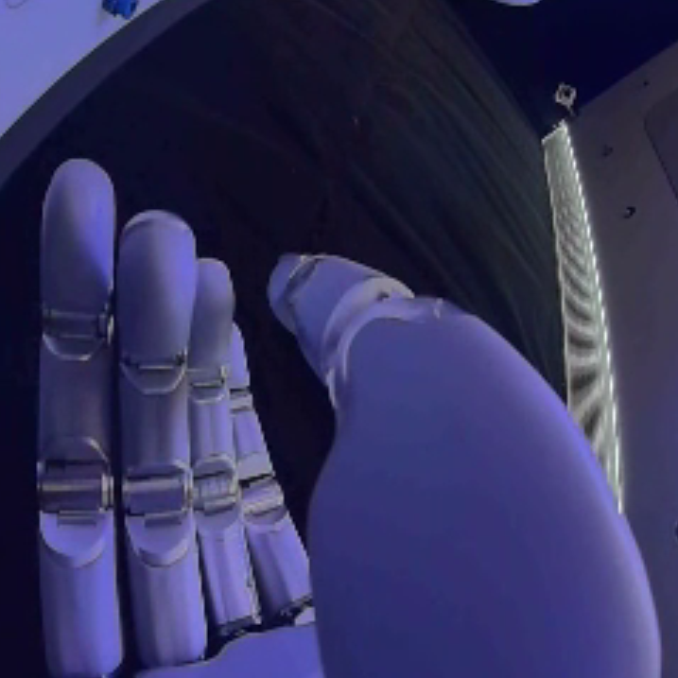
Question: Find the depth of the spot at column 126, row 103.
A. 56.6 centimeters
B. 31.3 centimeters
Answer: B. 31.3 centimeters

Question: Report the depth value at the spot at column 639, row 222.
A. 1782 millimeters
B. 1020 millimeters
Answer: A. 1782 millimeters

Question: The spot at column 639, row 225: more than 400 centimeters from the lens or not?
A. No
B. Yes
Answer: A. No

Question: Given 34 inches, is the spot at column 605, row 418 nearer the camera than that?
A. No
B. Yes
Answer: A. No

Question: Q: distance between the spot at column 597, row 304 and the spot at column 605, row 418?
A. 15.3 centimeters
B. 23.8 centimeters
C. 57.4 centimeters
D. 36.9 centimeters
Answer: C. 57.4 centimeters

